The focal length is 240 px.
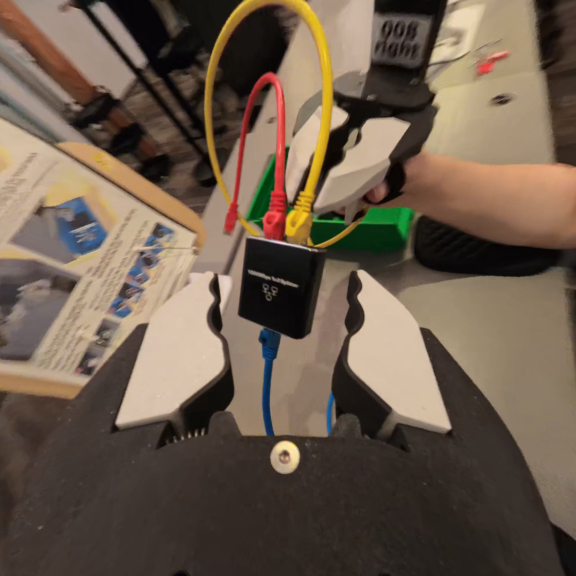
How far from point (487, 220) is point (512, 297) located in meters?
0.133

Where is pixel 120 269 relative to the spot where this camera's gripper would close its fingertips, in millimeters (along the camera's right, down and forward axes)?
(-256, -20, 228)

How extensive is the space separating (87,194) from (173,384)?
1.359ft

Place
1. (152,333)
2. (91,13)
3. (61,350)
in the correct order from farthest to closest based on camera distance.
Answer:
1. (91,13)
2. (61,350)
3. (152,333)

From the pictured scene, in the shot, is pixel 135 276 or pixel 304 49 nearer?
pixel 135 276

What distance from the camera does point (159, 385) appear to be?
0.067 m

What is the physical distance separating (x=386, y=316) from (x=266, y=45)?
1.650 meters

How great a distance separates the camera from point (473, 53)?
0.613 metres

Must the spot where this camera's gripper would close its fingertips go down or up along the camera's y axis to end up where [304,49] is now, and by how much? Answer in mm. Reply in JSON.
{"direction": "up", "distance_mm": 946}

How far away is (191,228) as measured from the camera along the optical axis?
0.452 metres

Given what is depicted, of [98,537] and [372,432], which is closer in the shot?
[98,537]

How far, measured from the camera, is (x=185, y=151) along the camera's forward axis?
2507 millimetres

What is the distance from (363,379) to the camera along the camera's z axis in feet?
0.228

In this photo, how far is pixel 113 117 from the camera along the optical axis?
2265 millimetres

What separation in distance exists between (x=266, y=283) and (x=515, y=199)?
320 millimetres

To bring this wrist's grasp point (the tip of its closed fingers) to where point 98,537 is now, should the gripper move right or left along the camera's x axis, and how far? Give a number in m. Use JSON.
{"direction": "left", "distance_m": 0.029}

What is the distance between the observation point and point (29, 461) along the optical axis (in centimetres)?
159.9

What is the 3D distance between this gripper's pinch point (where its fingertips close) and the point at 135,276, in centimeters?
34.1

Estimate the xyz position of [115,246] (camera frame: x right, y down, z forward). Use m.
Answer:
(-0.264, -0.063, 0.369)

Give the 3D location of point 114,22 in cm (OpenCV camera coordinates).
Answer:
(-276.9, -423.8, 385.5)

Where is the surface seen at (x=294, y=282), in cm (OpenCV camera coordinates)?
(0.4, -0.3, 14.1)

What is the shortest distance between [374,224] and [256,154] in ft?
1.775

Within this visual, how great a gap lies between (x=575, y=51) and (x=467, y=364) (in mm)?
2089

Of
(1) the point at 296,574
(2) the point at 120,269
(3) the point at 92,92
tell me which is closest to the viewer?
(1) the point at 296,574

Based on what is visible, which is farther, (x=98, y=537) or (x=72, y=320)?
(x=72, y=320)

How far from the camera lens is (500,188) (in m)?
0.275

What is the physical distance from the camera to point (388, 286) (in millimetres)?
422
